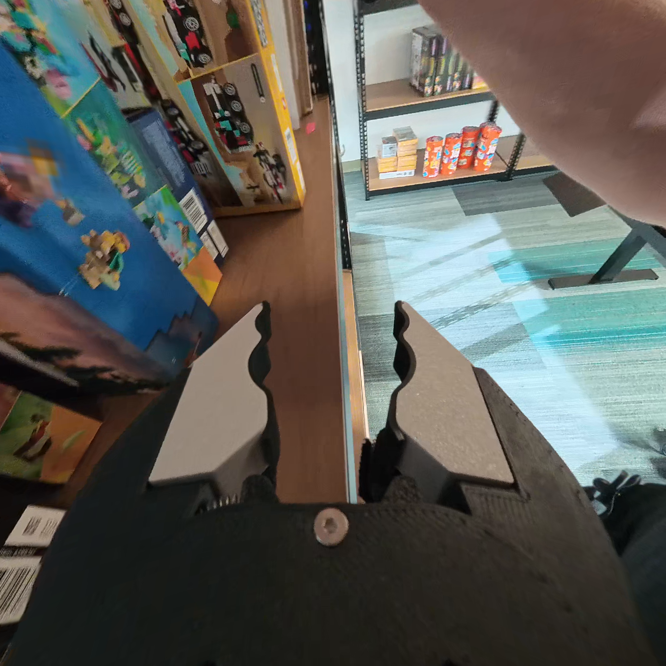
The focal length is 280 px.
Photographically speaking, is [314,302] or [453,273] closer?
[314,302]

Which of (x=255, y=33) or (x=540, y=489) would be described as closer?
(x=540, y=489)

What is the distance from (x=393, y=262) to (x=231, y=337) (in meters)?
2.04

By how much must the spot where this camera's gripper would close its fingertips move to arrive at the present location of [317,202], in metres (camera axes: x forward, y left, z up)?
(0.218, 0.020, 0.157)

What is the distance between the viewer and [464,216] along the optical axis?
2.21 meters

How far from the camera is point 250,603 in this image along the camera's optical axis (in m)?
0.04

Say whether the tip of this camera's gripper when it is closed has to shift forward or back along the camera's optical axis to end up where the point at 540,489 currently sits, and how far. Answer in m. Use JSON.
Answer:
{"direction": "back", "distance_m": 0.093}

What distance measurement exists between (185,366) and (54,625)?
0.19m

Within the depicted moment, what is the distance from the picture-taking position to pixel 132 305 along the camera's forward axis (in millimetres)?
171

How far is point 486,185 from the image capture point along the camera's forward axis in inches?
95.62

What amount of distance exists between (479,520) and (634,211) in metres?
0.30

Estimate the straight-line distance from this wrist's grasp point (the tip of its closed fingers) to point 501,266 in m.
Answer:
2.06

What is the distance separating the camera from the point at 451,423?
0.238 feet

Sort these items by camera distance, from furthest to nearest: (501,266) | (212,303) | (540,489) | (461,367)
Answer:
(501,266), (212,303), (461,367), (540,489)

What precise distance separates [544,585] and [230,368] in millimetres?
85

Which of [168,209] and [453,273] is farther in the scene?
[453,273]

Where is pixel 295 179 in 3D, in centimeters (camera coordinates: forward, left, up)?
(33.7, 4.5, 18.5)

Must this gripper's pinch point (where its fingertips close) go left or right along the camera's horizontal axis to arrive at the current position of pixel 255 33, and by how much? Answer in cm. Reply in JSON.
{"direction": "left", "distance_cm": 6.7}

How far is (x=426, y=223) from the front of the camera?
2232mm

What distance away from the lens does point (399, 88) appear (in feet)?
7.19

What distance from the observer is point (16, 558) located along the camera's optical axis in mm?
145

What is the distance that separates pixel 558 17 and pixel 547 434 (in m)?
1.46

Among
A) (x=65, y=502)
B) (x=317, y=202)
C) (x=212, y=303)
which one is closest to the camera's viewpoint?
(x=65, y=502)

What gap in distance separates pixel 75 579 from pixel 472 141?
3026mm

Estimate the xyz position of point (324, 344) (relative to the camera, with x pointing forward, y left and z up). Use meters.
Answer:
(0.236, 0.007, -0.010)

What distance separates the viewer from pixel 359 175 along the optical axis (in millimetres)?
2850

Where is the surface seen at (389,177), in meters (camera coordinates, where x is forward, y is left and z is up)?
(2.538, -0.515, 1.416)
